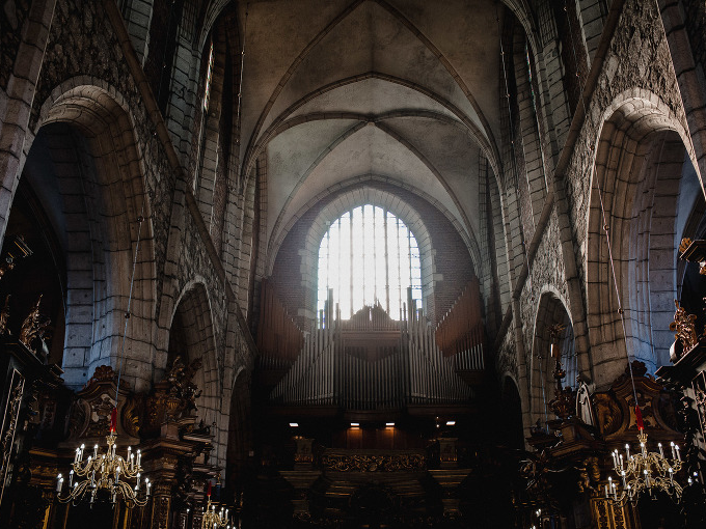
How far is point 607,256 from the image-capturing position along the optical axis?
35.3 feet

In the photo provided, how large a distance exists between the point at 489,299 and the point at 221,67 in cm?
1002

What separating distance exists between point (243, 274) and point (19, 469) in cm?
1194

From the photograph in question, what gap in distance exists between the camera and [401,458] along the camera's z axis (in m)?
17.3

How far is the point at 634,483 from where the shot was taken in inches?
315

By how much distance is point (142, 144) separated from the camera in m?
10.6

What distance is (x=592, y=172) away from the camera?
417 inches

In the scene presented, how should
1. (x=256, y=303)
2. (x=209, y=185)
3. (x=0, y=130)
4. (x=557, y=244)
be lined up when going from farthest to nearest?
(x=256, y=303) > (x=209, y=185) > (x=557, y=244) > (x=0, y=130)

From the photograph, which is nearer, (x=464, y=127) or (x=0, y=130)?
(x=0, y=130)

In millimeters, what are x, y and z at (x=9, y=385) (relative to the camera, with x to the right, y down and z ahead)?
(-2991, 1054, 6462)

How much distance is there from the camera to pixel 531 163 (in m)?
14.9

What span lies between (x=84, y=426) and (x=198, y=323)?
476 cm

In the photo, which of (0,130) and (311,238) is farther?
(311,238)

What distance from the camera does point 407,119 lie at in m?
22.1

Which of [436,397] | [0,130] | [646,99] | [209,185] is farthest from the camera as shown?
[436,397]

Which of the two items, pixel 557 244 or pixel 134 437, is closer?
pixel 134 437

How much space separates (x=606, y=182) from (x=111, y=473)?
301 inches

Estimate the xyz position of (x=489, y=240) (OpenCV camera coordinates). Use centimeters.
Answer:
(415, -74, 2240)

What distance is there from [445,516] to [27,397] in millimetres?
11084

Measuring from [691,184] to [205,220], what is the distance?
8.99 meters

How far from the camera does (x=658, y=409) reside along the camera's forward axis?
30.8 feet

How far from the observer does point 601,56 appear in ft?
33.9

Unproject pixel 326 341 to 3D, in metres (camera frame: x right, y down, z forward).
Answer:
(-0.71, 2.07, 19.79)
